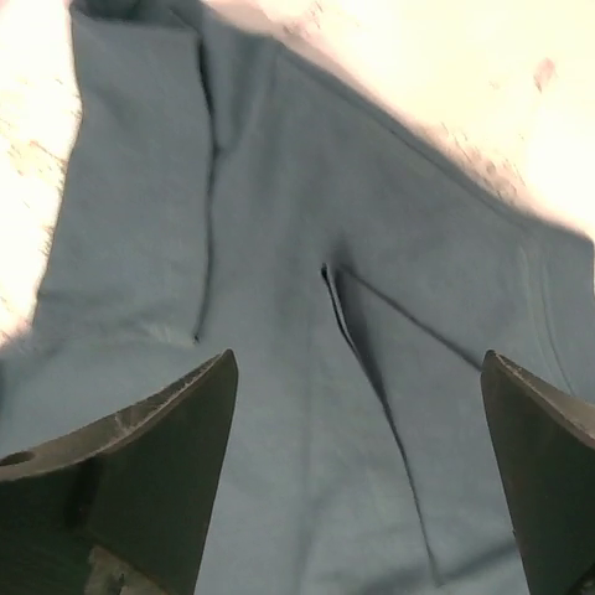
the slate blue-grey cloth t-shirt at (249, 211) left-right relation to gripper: left
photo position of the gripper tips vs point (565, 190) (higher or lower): lower
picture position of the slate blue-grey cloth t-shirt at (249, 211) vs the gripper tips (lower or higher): higher
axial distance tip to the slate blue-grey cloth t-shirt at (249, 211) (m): 0.114
